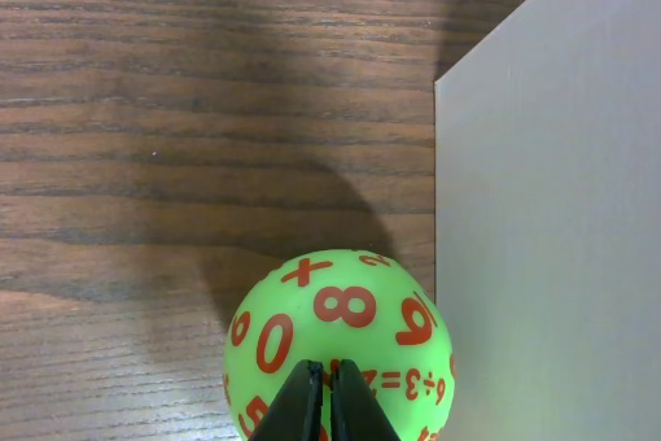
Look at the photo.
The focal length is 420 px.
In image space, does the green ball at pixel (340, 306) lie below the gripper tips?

No.

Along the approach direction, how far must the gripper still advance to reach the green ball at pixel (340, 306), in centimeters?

1.4 cm.

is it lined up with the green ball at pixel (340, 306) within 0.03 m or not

Yes.

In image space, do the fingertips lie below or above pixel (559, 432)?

Above.

